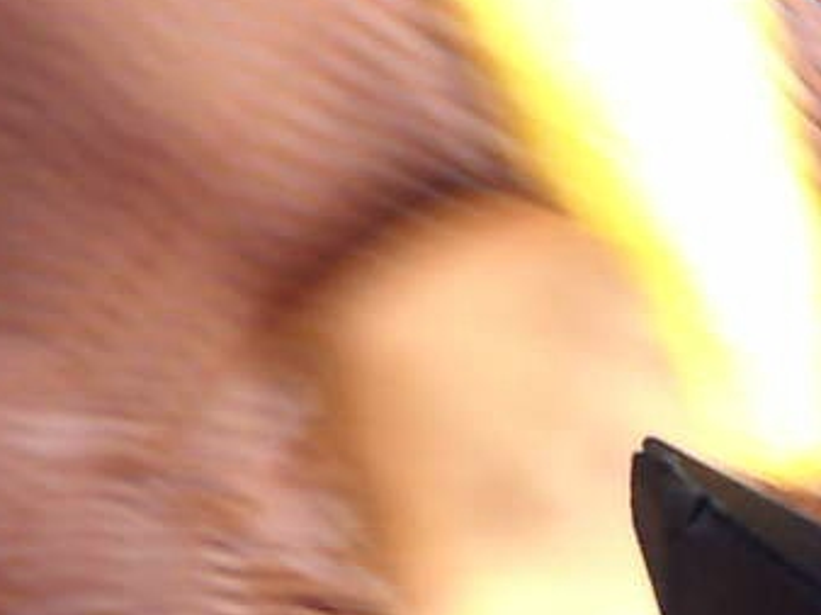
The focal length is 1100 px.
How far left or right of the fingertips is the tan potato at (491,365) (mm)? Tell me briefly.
Something like 36 millimetres to the right.
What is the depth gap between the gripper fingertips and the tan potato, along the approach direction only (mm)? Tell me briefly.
About 72 millimetres along the axis.
